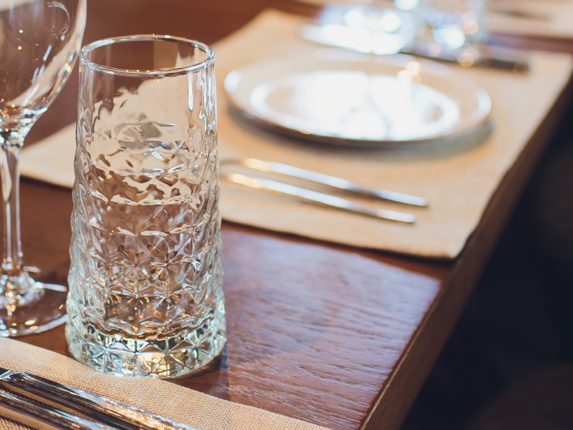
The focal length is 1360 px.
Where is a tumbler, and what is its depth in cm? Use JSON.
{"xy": [147, 210], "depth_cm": 63.2}
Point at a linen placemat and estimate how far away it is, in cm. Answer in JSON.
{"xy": [388, 169], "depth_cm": 82.8}
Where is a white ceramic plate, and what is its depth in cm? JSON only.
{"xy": [358, 98], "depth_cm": 91.7}
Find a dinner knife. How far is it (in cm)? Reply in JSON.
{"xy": [416, 48], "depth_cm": 106.2}
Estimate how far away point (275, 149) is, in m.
0.85
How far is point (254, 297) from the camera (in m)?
0.70
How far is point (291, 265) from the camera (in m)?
0.73
